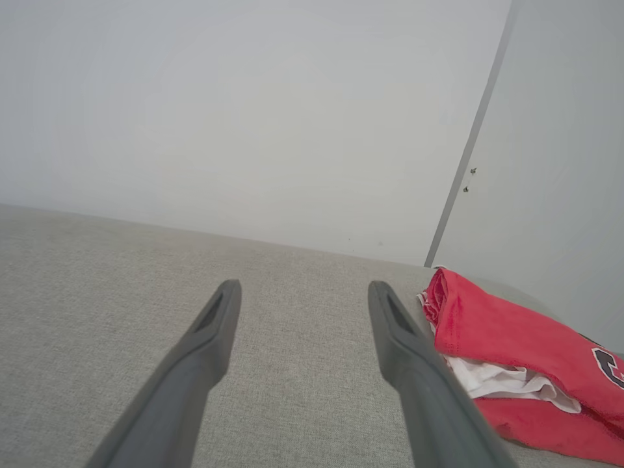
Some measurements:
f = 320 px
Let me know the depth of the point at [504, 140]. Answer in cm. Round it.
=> About 62 cm from the camera.
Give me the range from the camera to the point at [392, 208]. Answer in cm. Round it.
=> Looks like 64 cm.
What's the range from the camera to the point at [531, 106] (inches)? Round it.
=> Around 23 in.
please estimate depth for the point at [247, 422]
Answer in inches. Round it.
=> About 9 in.
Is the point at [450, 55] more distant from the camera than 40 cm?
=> Yes
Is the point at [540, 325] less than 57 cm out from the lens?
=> Yes
